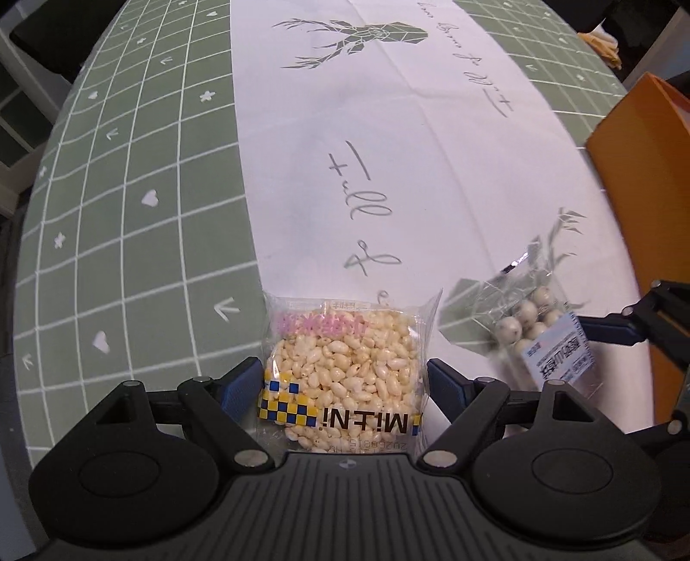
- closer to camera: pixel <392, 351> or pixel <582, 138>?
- Pixel <392, 351>
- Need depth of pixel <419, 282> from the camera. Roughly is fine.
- Approximately 18 centimeters
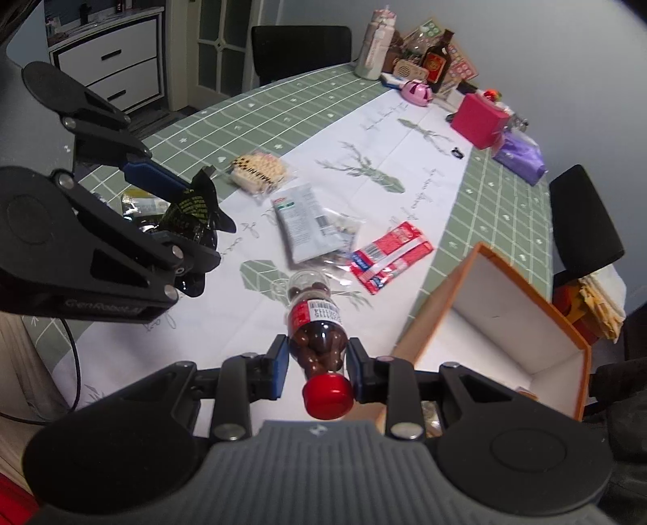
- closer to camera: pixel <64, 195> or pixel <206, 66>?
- Pixel <64, 195>
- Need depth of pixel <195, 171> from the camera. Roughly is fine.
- Approximately 42 centimeters
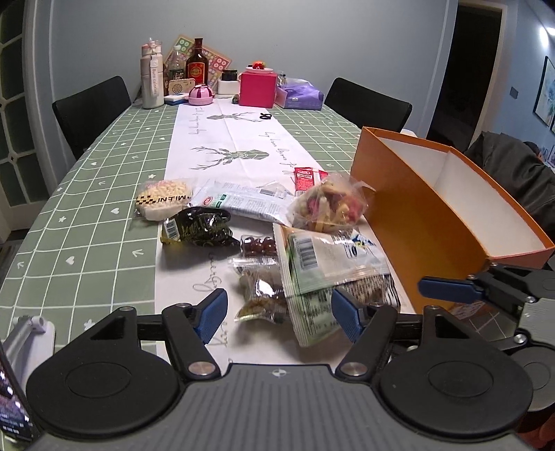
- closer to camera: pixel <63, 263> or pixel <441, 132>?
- Pixel <63, 263>
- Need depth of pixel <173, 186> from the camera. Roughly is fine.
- Approximately 34 centimeters
